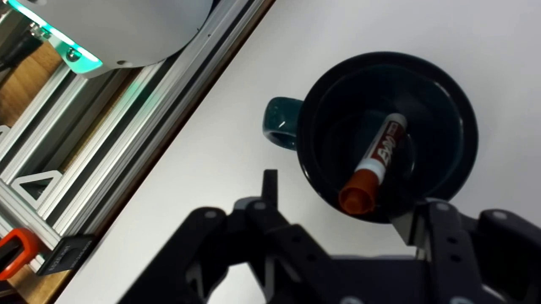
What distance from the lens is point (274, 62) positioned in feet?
0.990

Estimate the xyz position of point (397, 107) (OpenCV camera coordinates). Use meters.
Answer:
(0.087, -0.032, 0.217)

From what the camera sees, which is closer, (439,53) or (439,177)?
(439,177)

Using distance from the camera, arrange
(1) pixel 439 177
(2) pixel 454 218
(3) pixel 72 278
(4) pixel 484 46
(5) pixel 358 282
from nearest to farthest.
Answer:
1. (5) pixel 358 282
2. (2) pixel 454 218
3. (1) pixel 439 177
4. (4) pixel 484 46
5. (3) pixel 72 278

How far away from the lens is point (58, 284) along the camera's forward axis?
0.298 m

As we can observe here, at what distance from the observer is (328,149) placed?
23.1 cm

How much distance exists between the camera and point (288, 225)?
0.105m

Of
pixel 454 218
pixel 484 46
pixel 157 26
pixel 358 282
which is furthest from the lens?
pixel 484 46

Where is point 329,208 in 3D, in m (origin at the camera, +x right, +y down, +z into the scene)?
(0.050, 0.048, 0.268)

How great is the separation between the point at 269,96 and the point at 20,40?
21.3 cm

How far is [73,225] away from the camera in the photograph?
26.8 centimetres

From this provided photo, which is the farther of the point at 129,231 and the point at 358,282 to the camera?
the point at 129,231

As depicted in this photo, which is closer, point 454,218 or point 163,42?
point 454,218

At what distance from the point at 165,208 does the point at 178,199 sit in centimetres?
1.5

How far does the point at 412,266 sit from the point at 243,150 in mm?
213

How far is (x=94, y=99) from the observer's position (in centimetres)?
31.2

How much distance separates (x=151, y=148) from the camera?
0.969 ft

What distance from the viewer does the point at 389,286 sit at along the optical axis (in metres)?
0.085

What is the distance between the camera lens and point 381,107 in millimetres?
223

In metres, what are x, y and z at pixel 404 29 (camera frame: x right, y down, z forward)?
(0.121, -0.114, 0.286)

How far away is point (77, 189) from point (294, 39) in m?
0.241

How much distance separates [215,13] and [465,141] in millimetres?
225

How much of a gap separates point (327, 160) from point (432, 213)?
112mm
